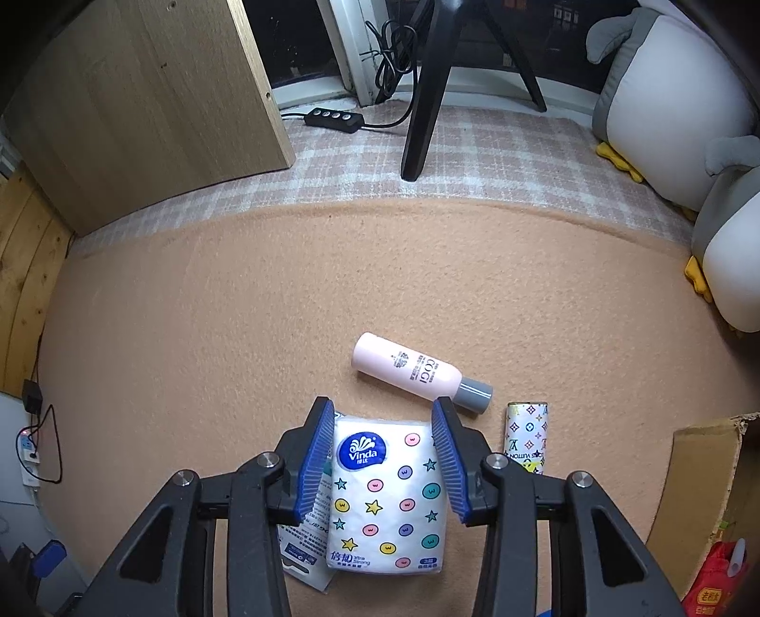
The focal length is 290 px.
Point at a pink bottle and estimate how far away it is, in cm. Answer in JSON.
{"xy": [409, 370], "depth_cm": 13.8}
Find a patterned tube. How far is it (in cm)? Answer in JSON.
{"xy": [526, 437], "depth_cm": 12.5}
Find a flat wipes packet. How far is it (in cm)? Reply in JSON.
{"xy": [304, 551], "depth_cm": 12.6}
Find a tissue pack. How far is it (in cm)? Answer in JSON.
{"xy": [387, 494], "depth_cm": 10.6}
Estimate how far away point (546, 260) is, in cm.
16.2
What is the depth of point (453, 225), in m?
0.181
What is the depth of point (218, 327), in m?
0.187
